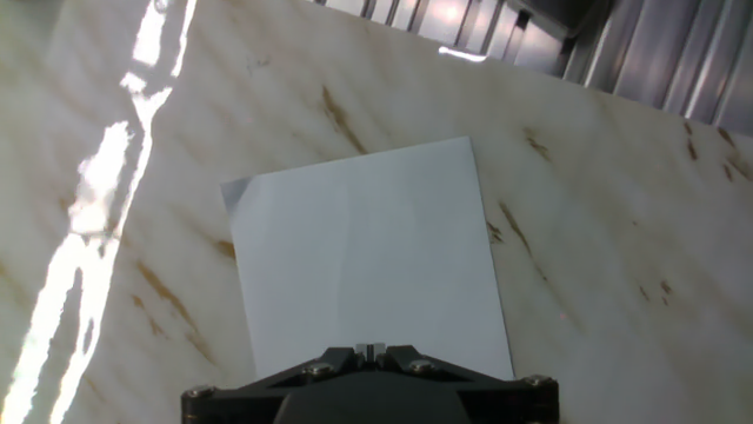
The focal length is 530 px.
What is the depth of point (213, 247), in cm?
44.9
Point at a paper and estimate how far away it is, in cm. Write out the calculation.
Position in the image: (361, 239)
Opposite edges: (244, 302), (491, 257)
Size in the image = sqrt((491 - 244)**2 + (302 - 257)**2) = 251 px
Real size ~ 20.8 cm
Distance = focal length * real size / size in the image = 530 * 20.8 / 251 = 43.9 cm
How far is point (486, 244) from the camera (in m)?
0.42
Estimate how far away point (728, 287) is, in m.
0.41
